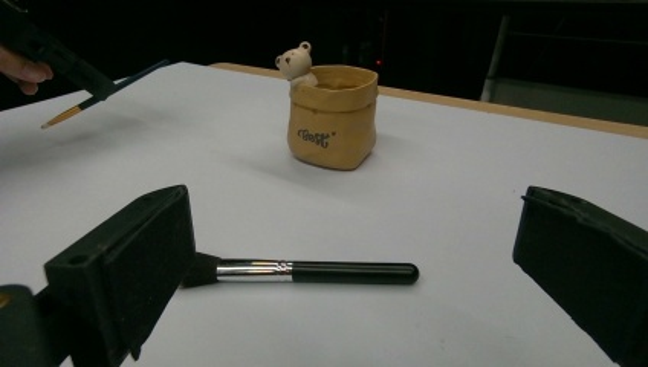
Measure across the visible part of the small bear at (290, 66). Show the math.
Physical span ≈ 2.8 cm
Endpoints: (278, 69), (311, 62)
Span in the image = √((311 − 278)² + (69 − 62)²) = 34 px
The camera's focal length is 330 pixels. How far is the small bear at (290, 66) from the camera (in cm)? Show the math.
Depth = focal length × physical span / span in the image = 330 × 2.8 / 34 = 27.2 cm
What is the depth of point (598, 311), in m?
0.07
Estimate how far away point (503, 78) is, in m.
1.51
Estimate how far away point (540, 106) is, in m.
1.48
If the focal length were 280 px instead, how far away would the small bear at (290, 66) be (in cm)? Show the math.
Depth = focal length × physical span / span in the image = 280 × 2.8 / 34 = 23.1 cm
